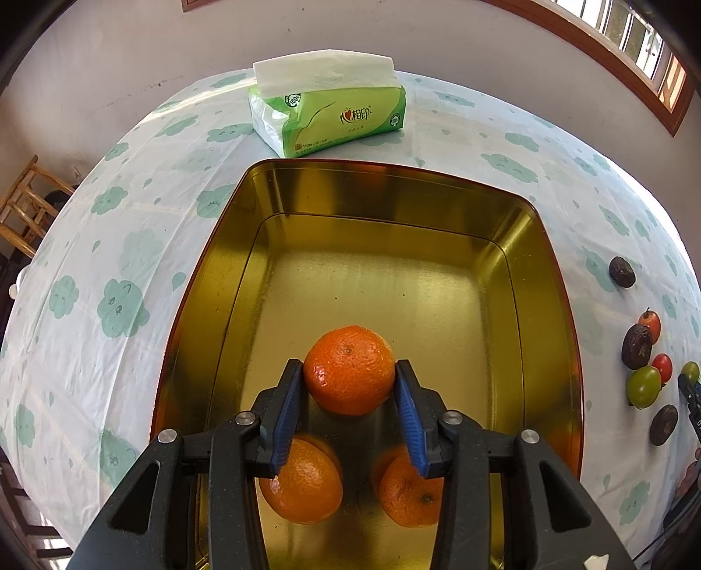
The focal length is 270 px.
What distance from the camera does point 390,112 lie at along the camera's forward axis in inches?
8.35

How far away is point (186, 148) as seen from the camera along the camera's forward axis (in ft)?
0.766

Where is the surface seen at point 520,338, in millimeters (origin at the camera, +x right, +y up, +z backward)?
(110, -26, -146)

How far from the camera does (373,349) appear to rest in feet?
0.352

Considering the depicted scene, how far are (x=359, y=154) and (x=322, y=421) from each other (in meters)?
0.216

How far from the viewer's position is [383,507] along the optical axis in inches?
3.59

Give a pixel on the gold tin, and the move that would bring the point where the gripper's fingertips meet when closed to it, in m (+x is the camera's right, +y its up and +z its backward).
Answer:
(394, 189), offset (0.028, 0.100, -0.020)

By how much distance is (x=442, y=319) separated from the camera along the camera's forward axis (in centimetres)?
15.1

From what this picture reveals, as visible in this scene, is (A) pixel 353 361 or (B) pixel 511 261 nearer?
(A) pixel 353 361

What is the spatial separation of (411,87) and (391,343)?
0.397 metres

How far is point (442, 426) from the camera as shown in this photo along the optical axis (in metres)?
0.072

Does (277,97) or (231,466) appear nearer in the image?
(231,466)

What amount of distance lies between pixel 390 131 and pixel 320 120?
0.091m

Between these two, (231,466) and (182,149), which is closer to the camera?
(231,466)

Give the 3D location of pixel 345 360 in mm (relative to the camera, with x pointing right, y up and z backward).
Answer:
(-1, -24, -103)

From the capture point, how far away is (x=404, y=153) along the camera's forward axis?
224 mm

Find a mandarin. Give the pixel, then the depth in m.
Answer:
(349, 371), 0.101 m

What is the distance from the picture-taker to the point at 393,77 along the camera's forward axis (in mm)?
190
